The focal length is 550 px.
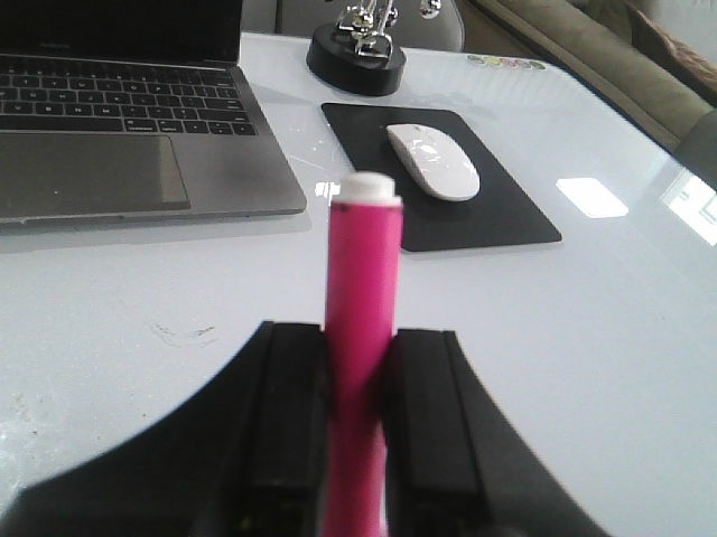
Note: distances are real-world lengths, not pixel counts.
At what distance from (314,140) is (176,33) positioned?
155mm

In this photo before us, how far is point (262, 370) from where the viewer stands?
9.6 cm

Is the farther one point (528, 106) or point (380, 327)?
point (528, 106)

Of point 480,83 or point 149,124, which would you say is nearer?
point 149,124

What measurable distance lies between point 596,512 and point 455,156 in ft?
0.966

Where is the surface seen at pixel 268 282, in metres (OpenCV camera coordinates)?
(-0.058, 0.025, 0.349)

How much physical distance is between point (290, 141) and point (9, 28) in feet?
0.771

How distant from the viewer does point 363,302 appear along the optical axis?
10.4 centimetres

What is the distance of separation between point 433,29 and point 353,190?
74.7 cm

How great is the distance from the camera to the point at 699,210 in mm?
599

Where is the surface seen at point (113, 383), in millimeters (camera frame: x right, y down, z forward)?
(-121, 69, 273)

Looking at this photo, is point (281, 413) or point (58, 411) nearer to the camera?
point (281, 413)

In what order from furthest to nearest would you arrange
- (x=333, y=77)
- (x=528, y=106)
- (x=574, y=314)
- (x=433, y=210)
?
(x=528, y=106) → (x=333, y=77) → (x=433, y=210) → (x=574, y=314)

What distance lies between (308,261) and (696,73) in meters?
1.117

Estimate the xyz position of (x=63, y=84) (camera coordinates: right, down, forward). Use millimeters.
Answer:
(-228, -123, 427)

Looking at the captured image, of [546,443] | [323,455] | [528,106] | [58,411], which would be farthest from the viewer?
[528,106]

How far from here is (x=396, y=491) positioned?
0.269 feet

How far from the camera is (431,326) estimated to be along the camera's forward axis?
1.178ft

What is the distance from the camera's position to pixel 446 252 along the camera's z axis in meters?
0.423

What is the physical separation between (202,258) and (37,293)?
91mm

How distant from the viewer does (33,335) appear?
0.280 metres

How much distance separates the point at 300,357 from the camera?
0.101m

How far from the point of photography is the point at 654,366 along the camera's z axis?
1.290 ft
